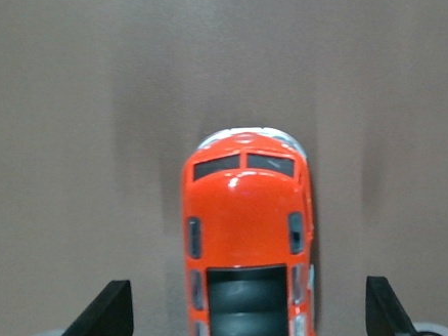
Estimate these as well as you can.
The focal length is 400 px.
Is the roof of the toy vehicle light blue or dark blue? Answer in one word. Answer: Orange
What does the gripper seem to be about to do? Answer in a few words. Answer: Pick up a toy vehicle
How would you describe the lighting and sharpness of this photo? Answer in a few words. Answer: Rather dim and slightly soft
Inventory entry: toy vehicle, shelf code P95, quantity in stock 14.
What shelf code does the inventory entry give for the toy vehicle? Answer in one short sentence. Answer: The shelf code is P95.
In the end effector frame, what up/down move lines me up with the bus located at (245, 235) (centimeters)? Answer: Jog 3 centimeters up.
